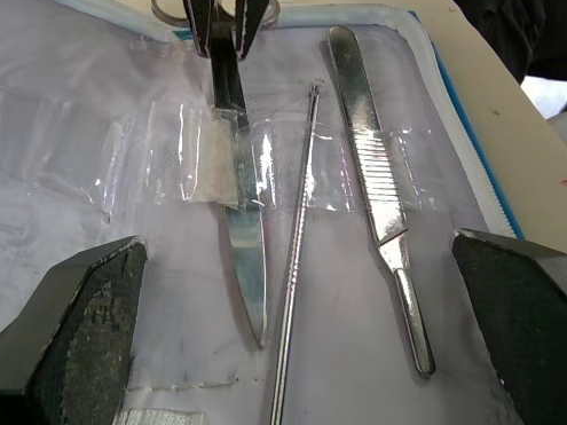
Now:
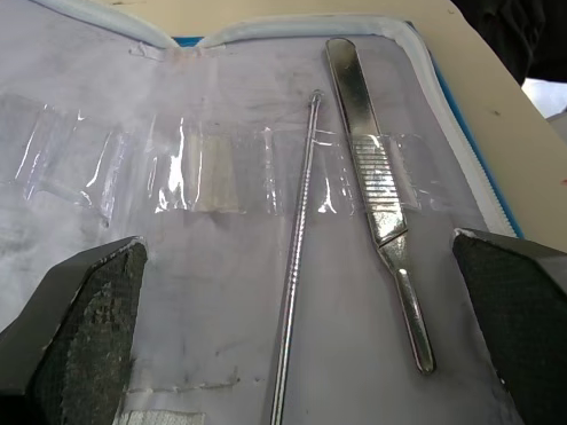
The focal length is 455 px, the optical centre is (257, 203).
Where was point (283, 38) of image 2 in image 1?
[284, 32]
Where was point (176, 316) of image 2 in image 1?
[175, 313]
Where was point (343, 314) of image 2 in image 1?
[342, 313]
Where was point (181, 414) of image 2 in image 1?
[180, 413]
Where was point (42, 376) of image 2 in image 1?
on the gripper
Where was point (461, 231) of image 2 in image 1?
[460, 232]
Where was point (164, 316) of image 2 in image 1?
[162, 313]
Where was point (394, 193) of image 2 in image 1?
[394, 190]
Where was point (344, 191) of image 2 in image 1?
[344, 187]
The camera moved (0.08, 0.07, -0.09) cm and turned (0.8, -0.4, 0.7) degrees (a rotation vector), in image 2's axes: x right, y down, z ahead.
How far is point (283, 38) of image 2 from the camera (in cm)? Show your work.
In image 1: (284, 32)
Lens distortion: small
With the camera's turn undone = (284, 32) rotated by (-0.8, 0.4, -0.7) degrees = (285, 39)
Disparity in x = 285 - 283 = 2 px, too small to triangulate
Estimated depth ≈ 16.8 cm
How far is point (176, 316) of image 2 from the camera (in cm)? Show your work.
In image 1: (175, 313)
Lens distortion: small
With the camera's turn undone = (175, 313) rotated by (-0.8, 0.4, -0.7) degrees = (179, 321)
Disparity in y = 321 - 316 = 5 px, too small to triangulate
Estimated depth ≈ 9.2 cm
